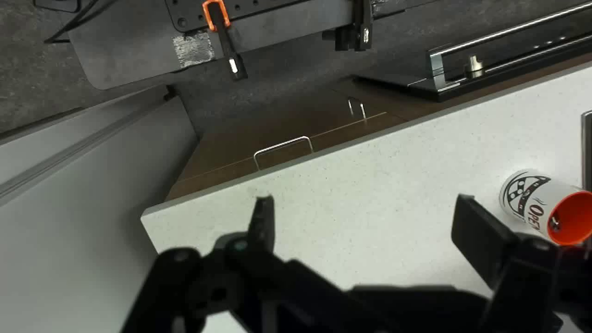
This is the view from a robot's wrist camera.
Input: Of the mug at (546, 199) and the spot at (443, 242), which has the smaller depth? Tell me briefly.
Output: The mug at (546, 199), I think.
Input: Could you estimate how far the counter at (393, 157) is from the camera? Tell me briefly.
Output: Estimated at 51.2 cm.
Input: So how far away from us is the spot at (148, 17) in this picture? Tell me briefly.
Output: 47.3 cm from the camera.
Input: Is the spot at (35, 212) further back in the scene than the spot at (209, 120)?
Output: No.
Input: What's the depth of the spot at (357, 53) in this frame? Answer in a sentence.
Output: It's 129.5 cm away.
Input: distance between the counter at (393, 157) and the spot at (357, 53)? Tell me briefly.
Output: About 89.1 cm, straight-line.
